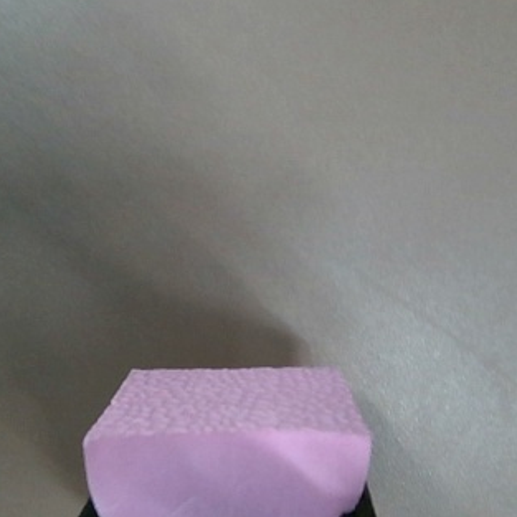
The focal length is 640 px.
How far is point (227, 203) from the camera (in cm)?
20.9
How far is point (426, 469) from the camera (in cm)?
21.4
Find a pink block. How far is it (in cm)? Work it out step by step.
Position in the image: (227, 473)
Edges: (99, 512), (347, 512)
Size in pixels = 347 − 99 = 248 px
Actual size ≈ 5.1 cm
Distance = focal length × actual size ÷ size in pixels = 640 × 5.1 ÷ 248 = 13.2 cm
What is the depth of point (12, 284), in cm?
20.6
